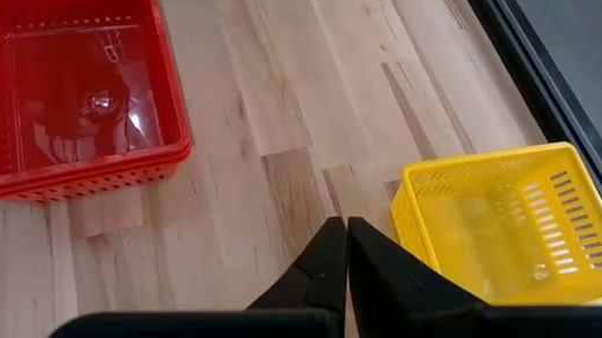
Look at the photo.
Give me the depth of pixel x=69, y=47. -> 11 inches
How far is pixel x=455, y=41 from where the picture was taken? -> 15 inches
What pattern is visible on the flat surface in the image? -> The surface displays a wood-grain pattern of light and darker brown planks.
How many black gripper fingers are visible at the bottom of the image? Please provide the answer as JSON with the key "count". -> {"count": 2}
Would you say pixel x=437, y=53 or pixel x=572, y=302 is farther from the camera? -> Pixel x=437, y=53
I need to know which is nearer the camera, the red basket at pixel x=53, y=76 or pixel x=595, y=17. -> The red basket at pixel x=53, y=76
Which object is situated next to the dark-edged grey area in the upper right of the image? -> The yellow basket
